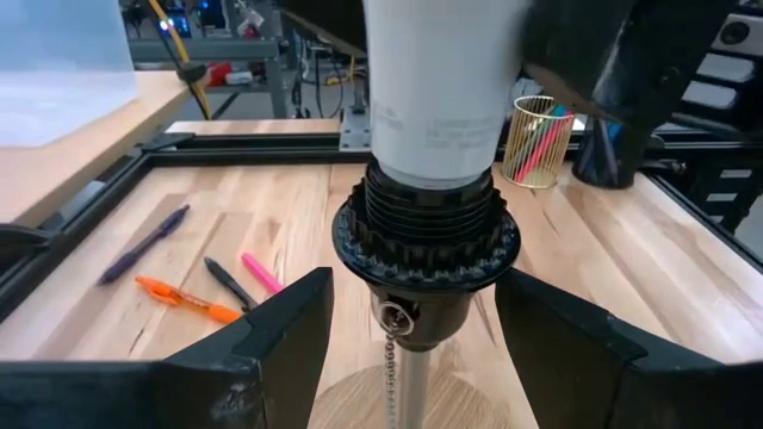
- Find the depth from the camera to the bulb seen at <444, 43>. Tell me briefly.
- It's about 6.8 centimeters away.
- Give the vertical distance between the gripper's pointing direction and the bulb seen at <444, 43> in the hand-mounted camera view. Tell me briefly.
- Go 6.1 centimeters up.
